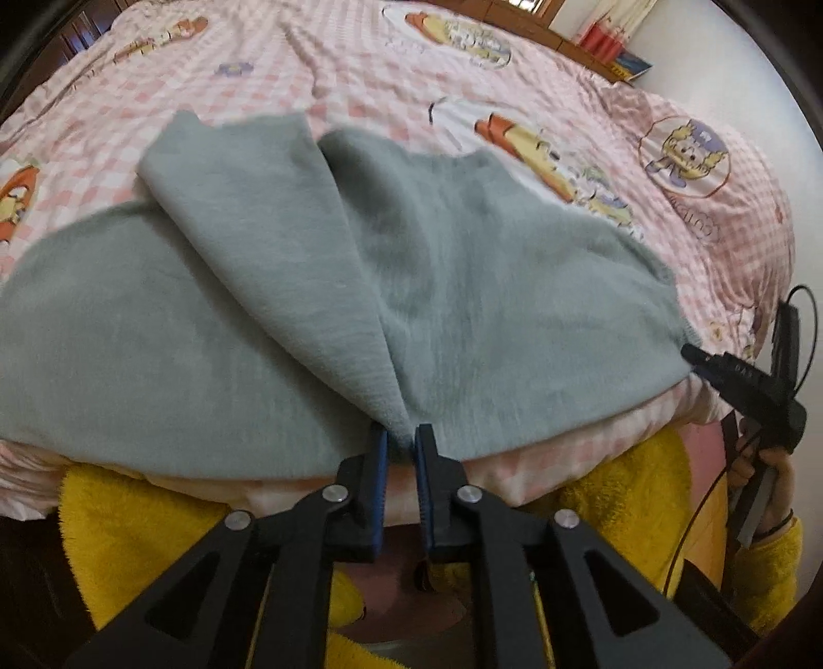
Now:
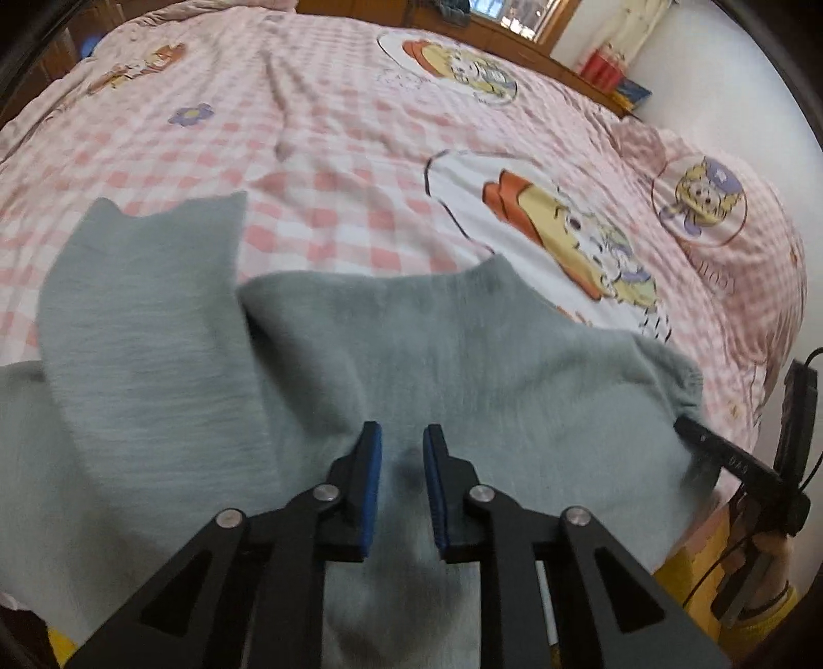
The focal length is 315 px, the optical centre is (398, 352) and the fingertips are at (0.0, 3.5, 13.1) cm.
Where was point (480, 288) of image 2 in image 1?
[472, 167]
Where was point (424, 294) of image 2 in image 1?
[434, 164]
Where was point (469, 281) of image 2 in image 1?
[465, 160]
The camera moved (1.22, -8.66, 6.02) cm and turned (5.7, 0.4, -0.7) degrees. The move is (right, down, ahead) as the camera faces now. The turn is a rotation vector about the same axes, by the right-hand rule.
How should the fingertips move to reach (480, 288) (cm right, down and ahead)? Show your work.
Match in image 1: (472, 167)
Lens distortion: too large to triangulate
Depth ≈ 16.5 cm
Right of the camera ≈ 4.5 cm
Down from the camera ≈ -3.4 cm
Offset = (right, down, depth) - fingertips = (4.5, -3.4, 16.5) - (0.0, 3.5, 13.1) = (4.5, -6.9, 3.4) cm
Between the fingers? no
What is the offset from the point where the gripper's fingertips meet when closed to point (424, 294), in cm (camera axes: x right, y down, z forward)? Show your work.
Match in image 1: (434, 164)
Lens distortion: too large to triangulate
Depth ≈ 15.8 cm
Right of the camera = (x - centre x) · depth / focal length = (424 - 398) · 15.8 / 315 = 1.3 cm
Down from the camera = (y - centre y) · depth / focal length = (294 - 352) · 15.8 / 315 = -2.9 cm
Offset = (right, down, depth) - fingertips = (1.3, -2.9, 15.8) - (0.0, 3.5, 13.1) = (1.3, -6.4, 2.7) cm
Between the fingers? no
